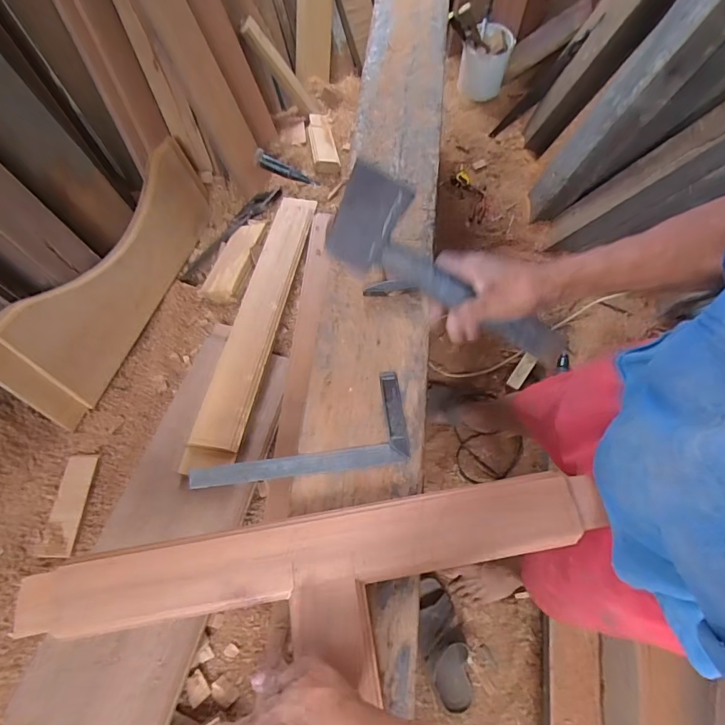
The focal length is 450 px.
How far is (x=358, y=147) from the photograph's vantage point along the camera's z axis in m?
0.89

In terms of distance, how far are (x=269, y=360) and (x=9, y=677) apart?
0.60 meters

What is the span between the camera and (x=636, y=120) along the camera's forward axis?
4.079 ft

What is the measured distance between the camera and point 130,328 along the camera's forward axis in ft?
2.94

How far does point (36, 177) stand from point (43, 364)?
1.157 ft

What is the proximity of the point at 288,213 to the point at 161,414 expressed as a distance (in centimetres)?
55.2

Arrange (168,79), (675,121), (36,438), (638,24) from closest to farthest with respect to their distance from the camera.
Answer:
1. (36,438)
2. (168,79)
3. (675,121)
4. (638,24)

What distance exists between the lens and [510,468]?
4.172 feet

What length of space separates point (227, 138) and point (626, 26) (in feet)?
4.28

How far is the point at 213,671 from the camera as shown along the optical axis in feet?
2.13

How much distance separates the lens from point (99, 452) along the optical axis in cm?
75.8

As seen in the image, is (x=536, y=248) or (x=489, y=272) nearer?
(x=489, y=272)

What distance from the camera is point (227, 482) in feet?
2.01

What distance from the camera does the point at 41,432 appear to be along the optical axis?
0.74 m

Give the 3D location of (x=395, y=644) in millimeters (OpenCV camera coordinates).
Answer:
(39, 333, 528)

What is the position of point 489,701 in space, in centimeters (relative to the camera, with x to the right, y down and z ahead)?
(30.0, 79.7, 104.8)

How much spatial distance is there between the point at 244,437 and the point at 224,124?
0.75 meters

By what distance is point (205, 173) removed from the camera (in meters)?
1.17

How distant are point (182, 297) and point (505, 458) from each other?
37.66 inches

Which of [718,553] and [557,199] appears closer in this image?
[718,553]

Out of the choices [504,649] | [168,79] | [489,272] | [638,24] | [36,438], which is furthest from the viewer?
[638,24]

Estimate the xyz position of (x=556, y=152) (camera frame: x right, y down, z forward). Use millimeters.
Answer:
(680, -735, 1558)

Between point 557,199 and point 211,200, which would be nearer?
point 211,200
